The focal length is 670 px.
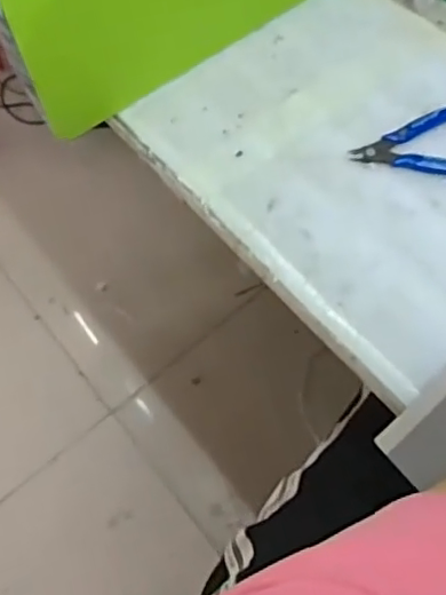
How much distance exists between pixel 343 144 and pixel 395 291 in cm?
14.2

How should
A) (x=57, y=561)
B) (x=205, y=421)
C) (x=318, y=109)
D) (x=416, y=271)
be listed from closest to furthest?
(x=416, y=271)
(x=318, y=109)
(x=57, y=561)
(x=205, y=421)

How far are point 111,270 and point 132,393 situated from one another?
0.255 m

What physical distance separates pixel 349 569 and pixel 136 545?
968mm

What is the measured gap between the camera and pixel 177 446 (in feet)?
4.166

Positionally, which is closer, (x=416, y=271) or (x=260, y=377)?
(x=416, y=271)

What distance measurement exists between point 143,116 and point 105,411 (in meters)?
0.801

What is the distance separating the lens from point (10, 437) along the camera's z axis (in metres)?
1.305

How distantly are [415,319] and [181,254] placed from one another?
2.829 ft

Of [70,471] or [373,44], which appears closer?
[373,44]

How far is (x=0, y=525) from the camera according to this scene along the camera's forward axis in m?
1.234

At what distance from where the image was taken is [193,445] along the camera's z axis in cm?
128.2

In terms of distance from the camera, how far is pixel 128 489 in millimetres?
1222

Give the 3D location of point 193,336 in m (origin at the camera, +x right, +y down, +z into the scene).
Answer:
(-0.058, 0.075, 1.323)

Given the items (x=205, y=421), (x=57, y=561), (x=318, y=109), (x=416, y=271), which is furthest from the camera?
(x=205, y=421)

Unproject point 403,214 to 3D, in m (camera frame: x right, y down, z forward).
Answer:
(0.148, -0.069, 0.556)

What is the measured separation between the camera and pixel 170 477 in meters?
1.233

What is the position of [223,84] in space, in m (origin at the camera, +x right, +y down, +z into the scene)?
(0.001, -0.203, 0.620)

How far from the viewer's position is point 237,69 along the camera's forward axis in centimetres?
62.6

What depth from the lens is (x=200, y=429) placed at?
1.301m

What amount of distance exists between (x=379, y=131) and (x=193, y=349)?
802mm

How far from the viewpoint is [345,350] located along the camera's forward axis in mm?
521

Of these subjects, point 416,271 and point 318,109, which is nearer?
point 416,271
